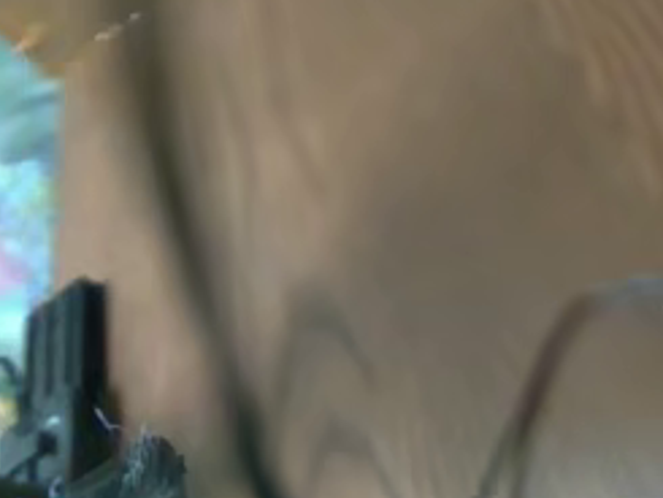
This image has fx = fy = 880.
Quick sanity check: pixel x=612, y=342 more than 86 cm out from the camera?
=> no
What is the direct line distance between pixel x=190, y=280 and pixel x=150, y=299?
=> 3.9 cm
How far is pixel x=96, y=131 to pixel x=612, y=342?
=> 59.3 cm
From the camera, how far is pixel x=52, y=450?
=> 59.7 cm
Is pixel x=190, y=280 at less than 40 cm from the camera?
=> no
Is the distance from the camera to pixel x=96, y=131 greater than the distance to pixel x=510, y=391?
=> yes
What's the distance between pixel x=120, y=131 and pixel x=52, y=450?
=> 32.5 cm
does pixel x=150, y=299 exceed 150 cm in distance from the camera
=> no
